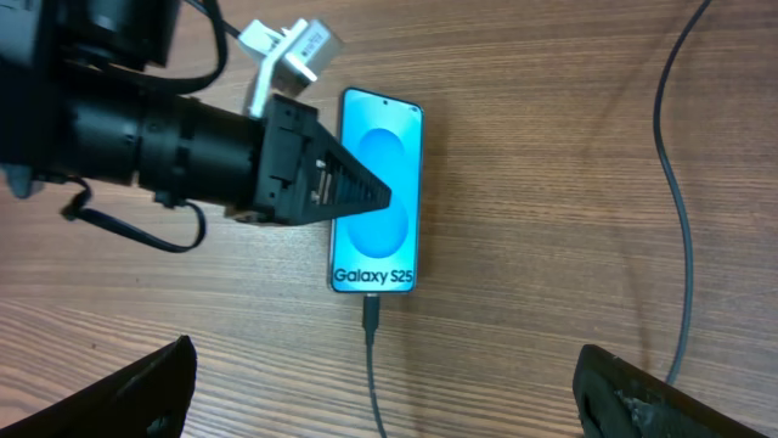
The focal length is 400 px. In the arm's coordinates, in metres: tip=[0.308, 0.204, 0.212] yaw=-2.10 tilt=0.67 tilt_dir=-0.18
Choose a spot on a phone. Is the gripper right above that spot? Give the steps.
Phone: pixel (373, 247)
Spot straight below the gripper: (461, 315)
Gap right in the image ≈ -0.056 m
Gap up in the image ≈ 0.047 m
Image right, in the arm's axes = (cos(yaw), sin(yaw)) = (cos(-2.10), sin(-2.10)) = (-0.505, -0.863)
Image up, in the arm's axes = (-sin(yaw), cos(yaw)) = (0.863, -0.505)
Move = gap right × image right + gap up × image up = -0.056 × (-0.505, -0.863) + 0.047 × (0.863, -0.505) = (0.069, 0.025) m
Target = tip + move = (0.308, 0.204) + (0.069, 0.025) = (0.377, 0.229) m
Distance to move = √(0.069² + 0.025²) = 0.073 m
Lined up (within 0.02 m)? 0.073 ≥ 0.02, so no
